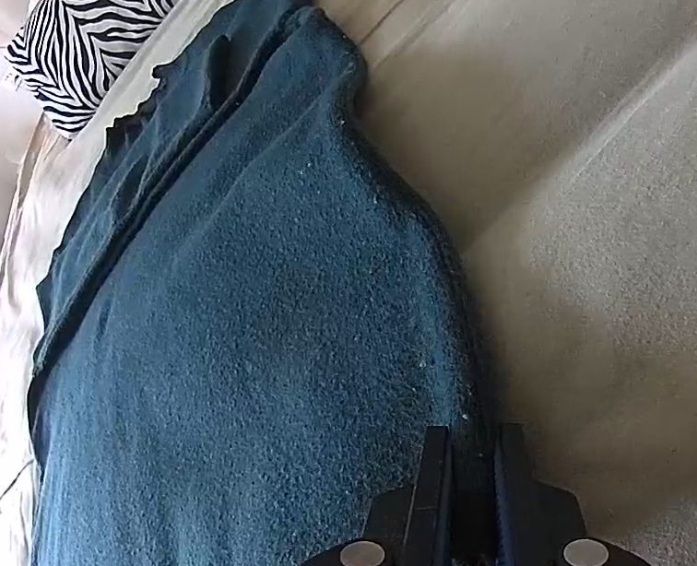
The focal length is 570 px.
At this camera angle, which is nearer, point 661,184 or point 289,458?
point 661,184

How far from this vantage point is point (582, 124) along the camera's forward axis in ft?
0.498

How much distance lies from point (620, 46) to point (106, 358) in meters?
0.329

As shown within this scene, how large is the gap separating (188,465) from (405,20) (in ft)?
0.716

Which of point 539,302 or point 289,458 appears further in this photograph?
point 289,458

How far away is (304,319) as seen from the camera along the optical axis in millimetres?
195

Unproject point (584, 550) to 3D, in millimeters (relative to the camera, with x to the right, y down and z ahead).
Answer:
(33, 40, 72)

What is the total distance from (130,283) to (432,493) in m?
0.306

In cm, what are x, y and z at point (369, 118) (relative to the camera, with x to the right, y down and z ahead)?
(0.7, -6.8, 23.1)

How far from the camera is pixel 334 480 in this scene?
6.21 inches

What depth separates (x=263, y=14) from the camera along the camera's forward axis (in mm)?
367

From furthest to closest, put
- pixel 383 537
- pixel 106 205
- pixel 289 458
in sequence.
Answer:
pixel 106 205 → pixel 289 458 → pixel 383 537

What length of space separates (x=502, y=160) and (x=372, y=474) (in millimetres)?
101

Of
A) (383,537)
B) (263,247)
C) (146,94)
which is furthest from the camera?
(146,94)

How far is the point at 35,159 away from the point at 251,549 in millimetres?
1415

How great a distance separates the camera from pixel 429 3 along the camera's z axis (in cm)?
23.9

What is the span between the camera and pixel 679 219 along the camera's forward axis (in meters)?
0.120

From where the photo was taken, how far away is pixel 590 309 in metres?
0.129

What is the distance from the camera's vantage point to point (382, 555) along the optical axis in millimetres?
78

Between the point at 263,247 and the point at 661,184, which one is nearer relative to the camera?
the point at 661,184

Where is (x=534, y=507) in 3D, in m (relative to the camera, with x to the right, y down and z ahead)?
(0.030, 0.038, 0.087)

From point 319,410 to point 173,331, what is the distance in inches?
4.99

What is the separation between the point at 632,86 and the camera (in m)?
0.144
